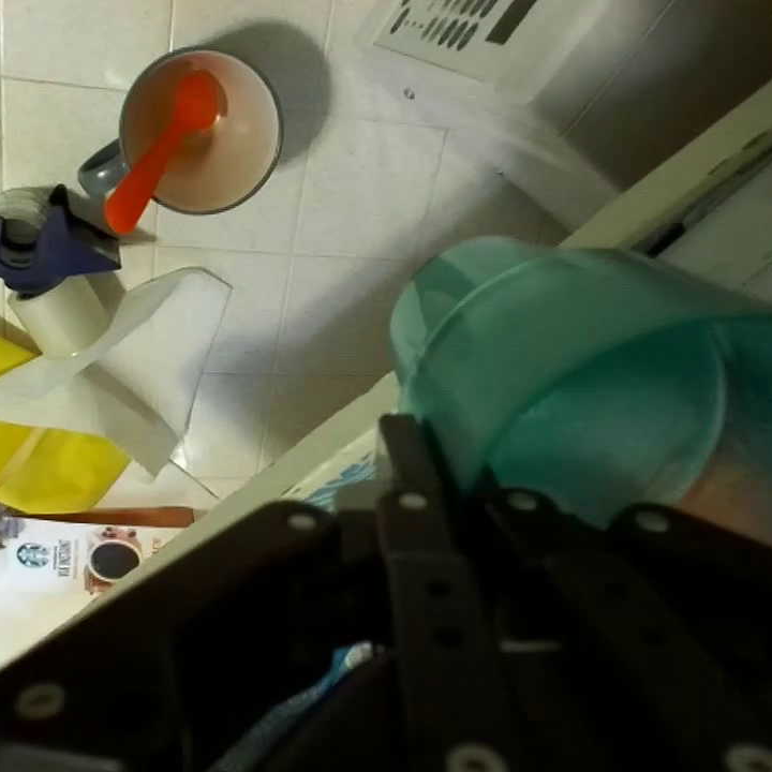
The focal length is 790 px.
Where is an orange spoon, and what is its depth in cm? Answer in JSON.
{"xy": [196, 89], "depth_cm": 51.5}
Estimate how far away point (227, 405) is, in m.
0.68
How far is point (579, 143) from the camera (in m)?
0.35
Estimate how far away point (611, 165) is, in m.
0.36
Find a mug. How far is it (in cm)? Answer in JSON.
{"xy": [220, 167], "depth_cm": 51.2}
